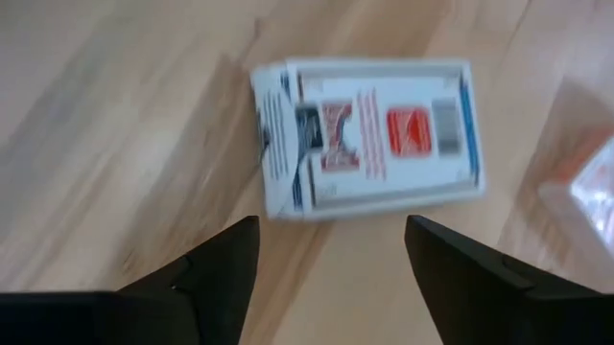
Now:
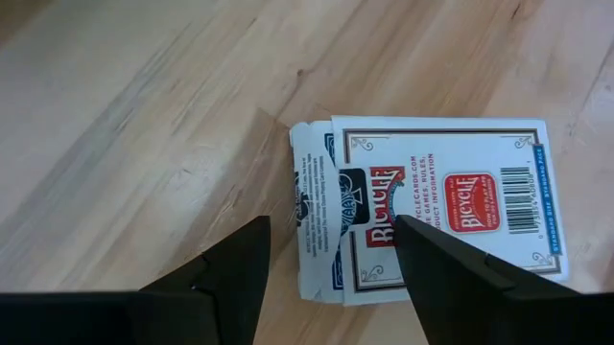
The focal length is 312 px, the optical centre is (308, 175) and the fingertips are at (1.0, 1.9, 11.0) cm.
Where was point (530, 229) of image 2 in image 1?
[455, 153]
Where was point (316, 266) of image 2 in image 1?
[279, 188]
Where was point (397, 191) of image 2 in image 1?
[346, 123]
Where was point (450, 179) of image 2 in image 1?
[390, 113]
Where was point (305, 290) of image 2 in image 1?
[271, 209]
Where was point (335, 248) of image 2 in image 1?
[294, 172]
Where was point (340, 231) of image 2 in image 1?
[297, 158]
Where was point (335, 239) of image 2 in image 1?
[294, 164]
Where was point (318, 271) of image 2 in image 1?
[280, 192]
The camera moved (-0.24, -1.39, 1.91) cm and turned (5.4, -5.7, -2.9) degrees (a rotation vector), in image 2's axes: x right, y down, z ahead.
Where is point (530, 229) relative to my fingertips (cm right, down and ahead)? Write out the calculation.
In image 1: (455, 153)
Lens distortion: small
Without the rotation = (455, 153) rotated by (-5.4, 5.7, 2.9) degrees = (495, 191)
Shift in y = 191 - 229 = -38 px
Pixels from centre = 191 - 175 = 16 px
Depth = (focal length * move down - pixels from centre * move ahead) / shift = (312 * (-1.39) - 16 * 1.91) / (-38) = (-433.68 - 30.56) / (-38) = -464.24 / (-38) = 12.2 cm
Right of the camera = (x - centre x) * depth / focal length = (530 - 308) * 12.2 / 312 = 8.7 cm
Down from the camera = (y - centre y) * depth / focal length = (229 - 175) * 12.2 / 312 = 2.1 cm
From the fingertips = (right, down, depth) - fingertips = (8.7, 2.1, 12.2) - (1.0, 1.9, 11.0) = (7.7, 0.2, 1.2) cm
Between the fingers? no
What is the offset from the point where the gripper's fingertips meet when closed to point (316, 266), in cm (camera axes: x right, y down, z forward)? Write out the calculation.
In image 1: (279, 188)
Lens distortion: small
Without the rotation = (279, 188) rotated by (-5.4, 5.7, 2.9) degrees = (309, 217)
Shift in y = 217 - 266 = -49 px
Pixels from centre = 217 - 175 = 42 px
Depth = (focal length * move down - pixels from centre * move ahead) / shift = (312 * (-1.39) - 42 * 1.91) / (-49) = (-433.68 - 80.22) / (-49) = -513.9 / (-49) = 10.5 cm
Right of the camera = (x - centre x) * depth / focal length = (316 - 308) * 10.5 / 312 = 0.3 cm
Down from the camera = (y - centre y) * depth / focal length = (266 - 175) * 10.5 / 312 = 3.1 cm
From the fingertips = (right, down, depth) - fingertips = (0.3, 3.1, 10.5) - (1.0, 1.9, 11.0) = (-0.7, 1.2, -0.5) cm
Between the fingers? yes
